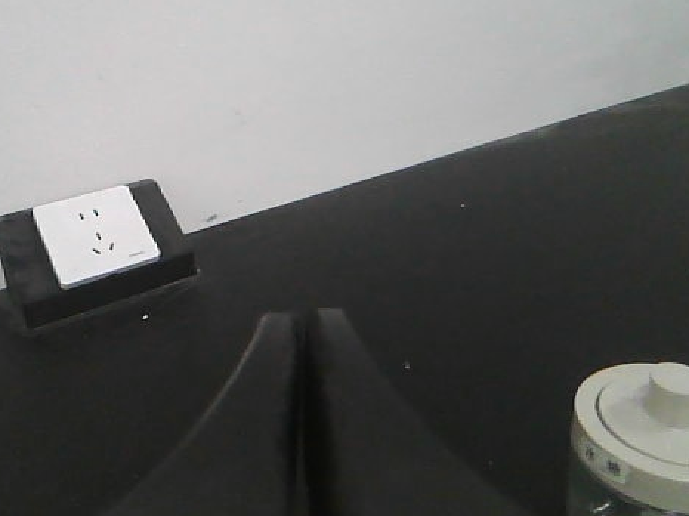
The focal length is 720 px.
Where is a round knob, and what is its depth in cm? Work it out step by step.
Position in the image: (677, 386)
Edges: (670, 426), (680, 363)
Size in pixels = sqrt((680 - 670)**2 + (426 - 363)**2) = 64 px
True size ~ 2.7 cm
Depth = focal length * true size / size in pixels = 720 * 2.7 / 64 = 30.4 cm
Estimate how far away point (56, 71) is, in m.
0.63
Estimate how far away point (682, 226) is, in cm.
65.8
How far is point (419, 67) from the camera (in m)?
0.83
